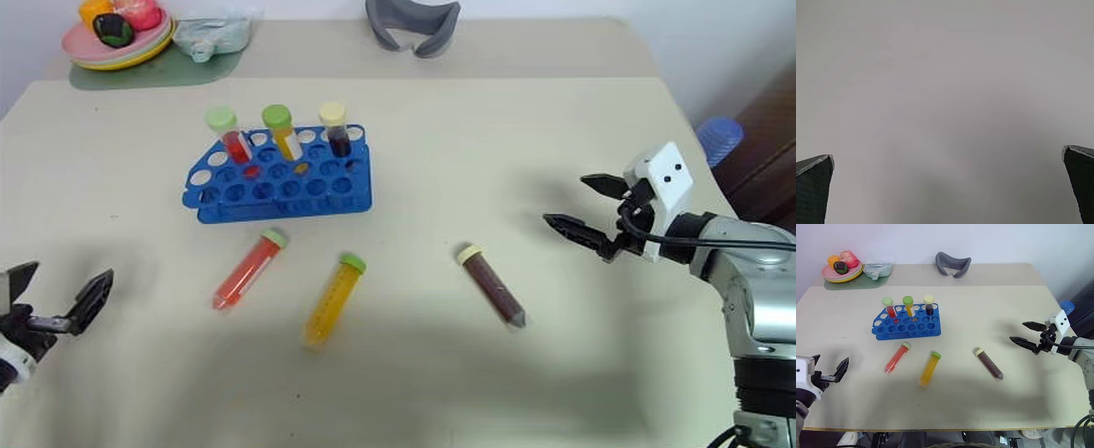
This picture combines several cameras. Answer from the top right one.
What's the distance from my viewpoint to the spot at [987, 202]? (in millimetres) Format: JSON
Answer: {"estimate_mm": 167}
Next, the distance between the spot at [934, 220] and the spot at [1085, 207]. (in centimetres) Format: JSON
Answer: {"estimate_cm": 8.8}
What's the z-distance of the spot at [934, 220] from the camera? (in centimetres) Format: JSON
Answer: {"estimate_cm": 16.1}
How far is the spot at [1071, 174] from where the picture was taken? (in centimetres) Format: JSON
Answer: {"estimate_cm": 9.9}
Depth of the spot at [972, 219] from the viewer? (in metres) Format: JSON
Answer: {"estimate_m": 0.161}
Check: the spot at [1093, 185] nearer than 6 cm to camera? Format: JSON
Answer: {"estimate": false}
